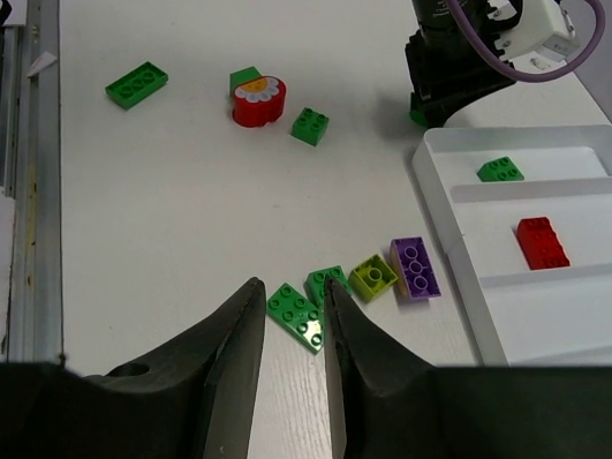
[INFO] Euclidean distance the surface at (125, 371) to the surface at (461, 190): 46.2 centimeters
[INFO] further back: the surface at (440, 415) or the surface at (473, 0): the surface at (473, 0)
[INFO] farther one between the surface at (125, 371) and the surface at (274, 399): the surface at (274, 399)
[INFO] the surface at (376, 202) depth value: 48.9 centimeters
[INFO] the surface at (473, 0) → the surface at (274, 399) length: 37.8 centimeters
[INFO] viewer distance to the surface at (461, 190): 48.6 centimeters
